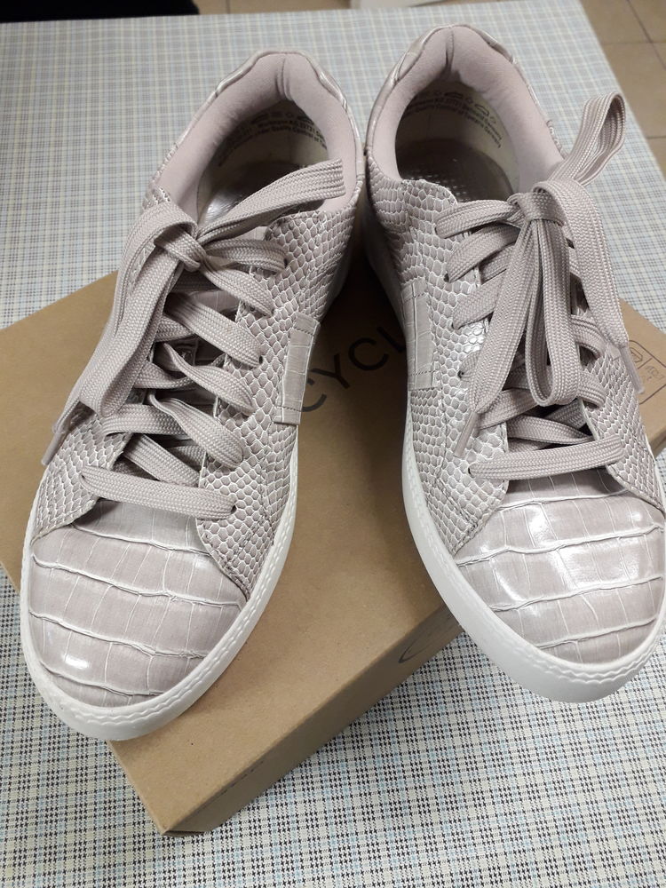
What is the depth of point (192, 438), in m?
0.231
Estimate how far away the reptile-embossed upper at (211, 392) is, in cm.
27.9
